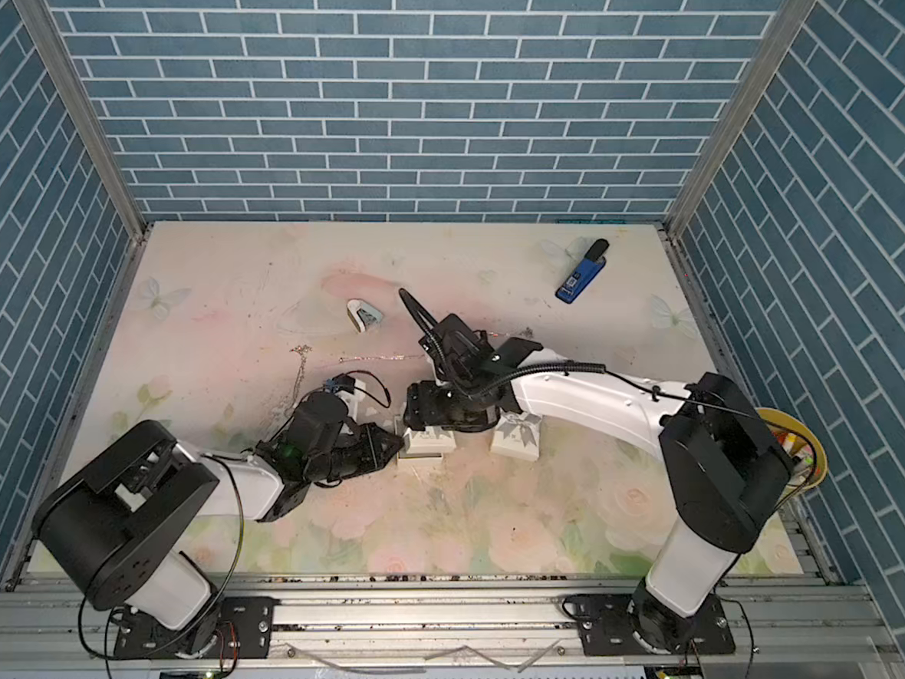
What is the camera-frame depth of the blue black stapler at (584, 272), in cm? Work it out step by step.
Edges: (563, 303), (606, 240)
Actual size ≈ 15.8 cm
Size in pixels = √((606 − 563)² + (303 − 240)²) = 76 px
Focal length ≈ 560 px
Distance from the camera = focal length × actual size / size in pixels = 560 × 15.8 / 76 = 116.4 cm
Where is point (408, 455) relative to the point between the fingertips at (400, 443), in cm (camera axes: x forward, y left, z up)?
-1.6, -1.1, -1.3
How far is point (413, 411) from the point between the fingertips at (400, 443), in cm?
10.8
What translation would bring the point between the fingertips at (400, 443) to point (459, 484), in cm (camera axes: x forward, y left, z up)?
-0.4, -9.2, -6.2
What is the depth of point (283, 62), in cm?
98.3
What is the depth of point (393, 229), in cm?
124.1
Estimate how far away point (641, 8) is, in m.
0.91
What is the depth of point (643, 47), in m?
0.97
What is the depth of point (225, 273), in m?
1.15
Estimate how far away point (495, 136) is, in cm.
110.5
